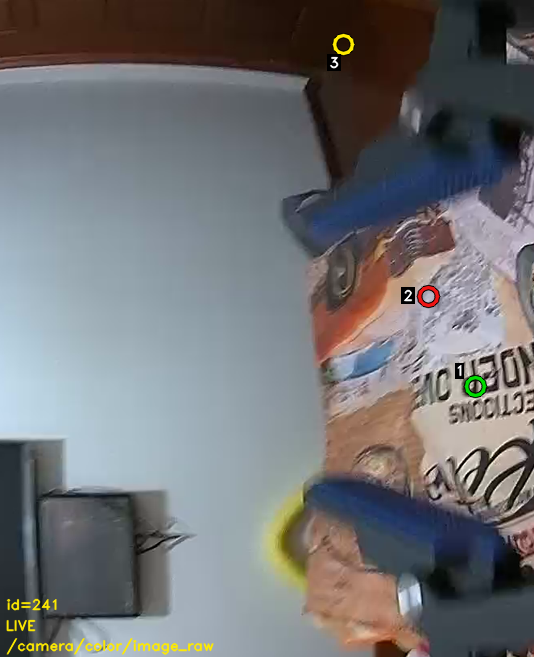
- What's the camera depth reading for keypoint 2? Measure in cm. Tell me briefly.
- 65.4 cm, roughly.
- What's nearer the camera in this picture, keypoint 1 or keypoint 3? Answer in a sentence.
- It looks like keypoint 1 is nearer.
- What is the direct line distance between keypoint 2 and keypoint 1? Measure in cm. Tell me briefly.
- Looks like 15.7 cm.
